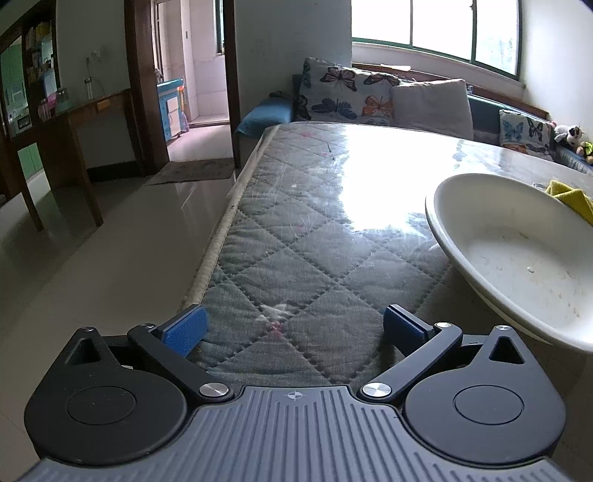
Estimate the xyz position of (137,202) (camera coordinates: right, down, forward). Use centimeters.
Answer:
(-110.3, -29.2, 169.6)

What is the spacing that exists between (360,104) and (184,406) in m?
1.718

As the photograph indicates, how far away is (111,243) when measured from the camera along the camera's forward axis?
52.99 inches

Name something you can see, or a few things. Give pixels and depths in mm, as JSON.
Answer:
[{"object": "tiled floor", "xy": [111, 241], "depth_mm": 1353}, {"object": "white shallow bowl", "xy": [519, 256], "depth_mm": 194}, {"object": "table", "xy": [297, 223], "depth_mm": 244}]

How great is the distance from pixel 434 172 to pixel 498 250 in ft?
0.593

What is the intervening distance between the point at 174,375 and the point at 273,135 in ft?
1.540

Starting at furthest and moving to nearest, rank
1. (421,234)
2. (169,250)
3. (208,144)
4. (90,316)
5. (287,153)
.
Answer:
(208,144)
(169,250)
(90,316)
(287,153)
(421,234)

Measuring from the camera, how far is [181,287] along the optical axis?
1.108m

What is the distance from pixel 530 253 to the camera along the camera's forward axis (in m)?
0.196

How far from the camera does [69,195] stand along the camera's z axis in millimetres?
1908

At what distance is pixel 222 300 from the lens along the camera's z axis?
17.4 centimetres

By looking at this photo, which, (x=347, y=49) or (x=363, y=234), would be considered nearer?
(x=363, y=234)

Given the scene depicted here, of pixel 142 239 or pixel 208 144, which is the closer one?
pixel 142 239

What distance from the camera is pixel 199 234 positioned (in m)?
1.388

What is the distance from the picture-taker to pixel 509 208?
0.229m

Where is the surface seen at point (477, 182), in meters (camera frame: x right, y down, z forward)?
(0.186, -0.063, 0.235)

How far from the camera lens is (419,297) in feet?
0.565

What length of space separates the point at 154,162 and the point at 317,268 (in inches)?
88.22
